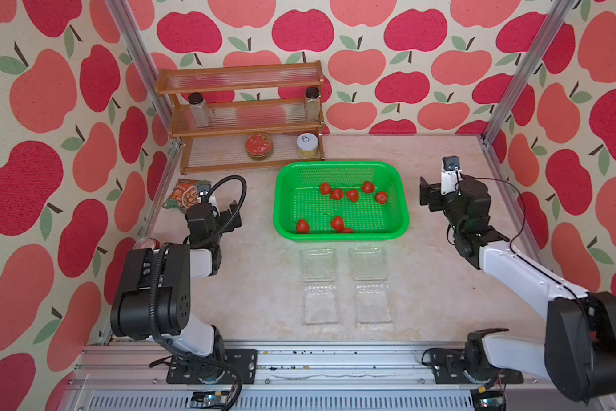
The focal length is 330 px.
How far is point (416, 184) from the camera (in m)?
1.103
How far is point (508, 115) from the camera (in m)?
1.149
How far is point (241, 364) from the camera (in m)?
0.757
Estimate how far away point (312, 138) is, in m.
1.131
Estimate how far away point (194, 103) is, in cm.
98.4
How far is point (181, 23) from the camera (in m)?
0.947
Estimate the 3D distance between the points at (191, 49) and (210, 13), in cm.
13.8
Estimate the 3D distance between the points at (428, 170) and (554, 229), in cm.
38.9
